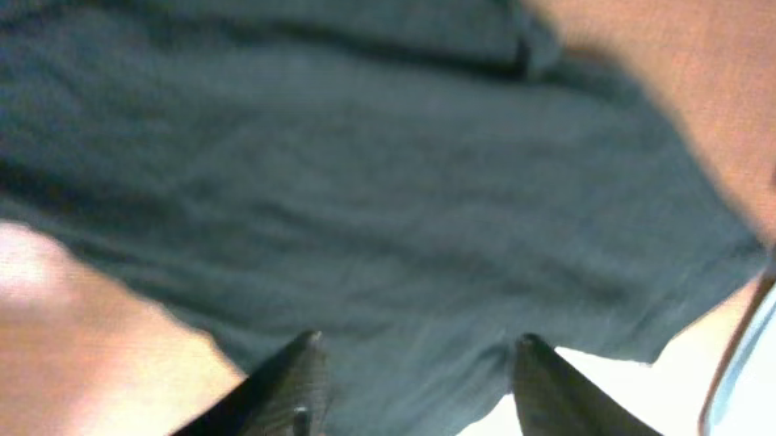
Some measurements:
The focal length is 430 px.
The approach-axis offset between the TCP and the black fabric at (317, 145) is 17.0 centimetres.
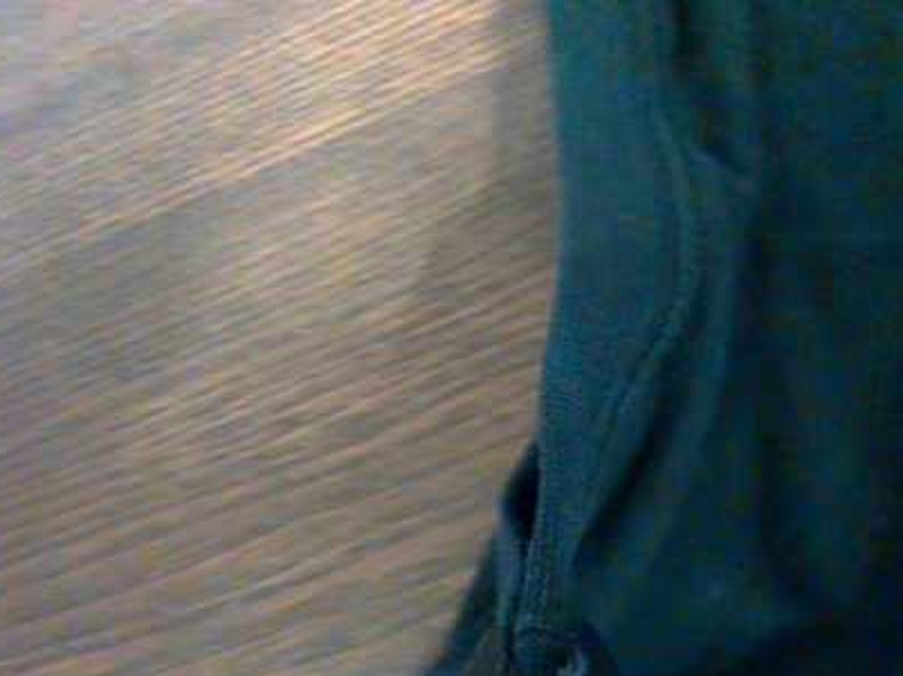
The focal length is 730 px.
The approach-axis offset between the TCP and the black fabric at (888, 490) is 3.2 centimetres.
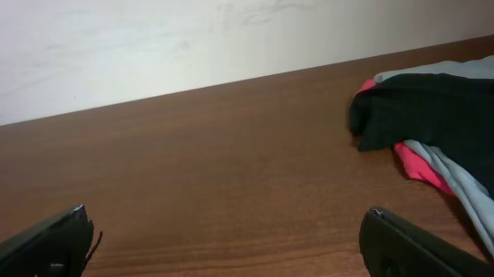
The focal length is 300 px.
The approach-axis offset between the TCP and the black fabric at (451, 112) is 23.8 centimetres.
